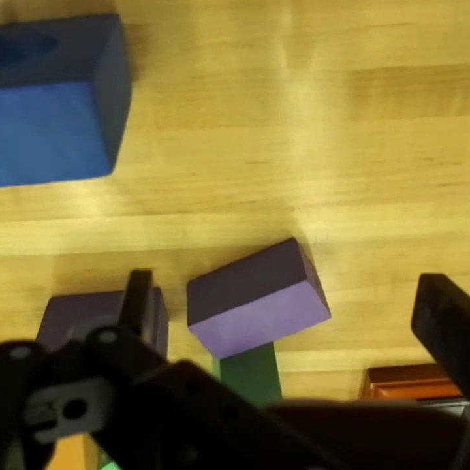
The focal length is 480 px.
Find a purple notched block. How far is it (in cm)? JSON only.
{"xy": [256, 301], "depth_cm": 26.9}
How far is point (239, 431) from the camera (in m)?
0.08
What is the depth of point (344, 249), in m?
0.29
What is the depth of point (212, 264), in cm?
30.2
